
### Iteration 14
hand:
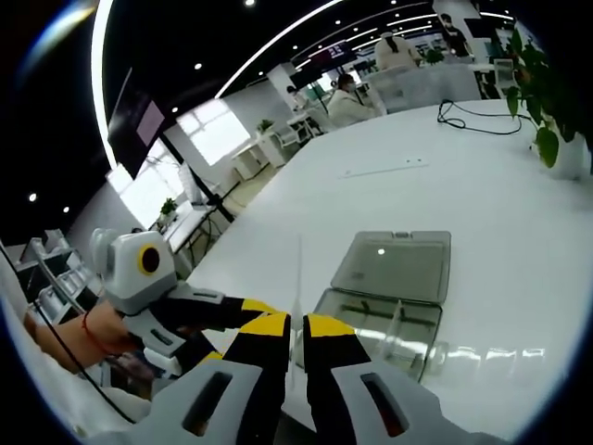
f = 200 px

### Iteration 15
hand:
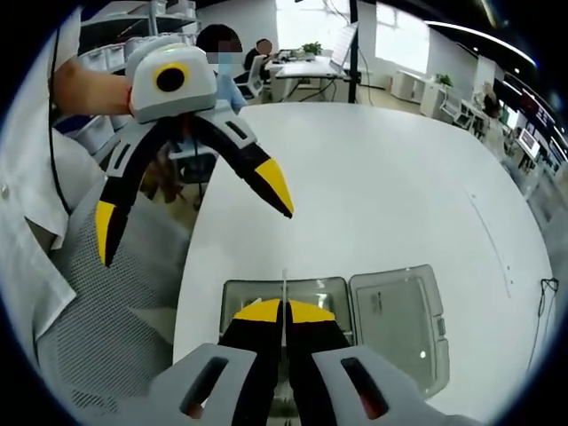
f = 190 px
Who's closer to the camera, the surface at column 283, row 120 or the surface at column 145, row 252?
surface at column 145, row 252
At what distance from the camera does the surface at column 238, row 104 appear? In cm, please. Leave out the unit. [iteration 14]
489.1
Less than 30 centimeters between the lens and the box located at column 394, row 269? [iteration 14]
Yes
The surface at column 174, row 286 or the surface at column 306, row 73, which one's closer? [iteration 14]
surface at column 174, row 286
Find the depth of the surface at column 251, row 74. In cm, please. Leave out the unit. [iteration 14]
442.8
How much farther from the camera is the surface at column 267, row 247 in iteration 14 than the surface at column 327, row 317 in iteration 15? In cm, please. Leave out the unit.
44.3
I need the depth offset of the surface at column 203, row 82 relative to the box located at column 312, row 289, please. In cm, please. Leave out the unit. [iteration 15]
-5.8
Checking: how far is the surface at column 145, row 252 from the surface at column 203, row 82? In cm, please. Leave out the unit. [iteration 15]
20.7
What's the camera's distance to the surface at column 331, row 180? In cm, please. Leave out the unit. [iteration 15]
31.4
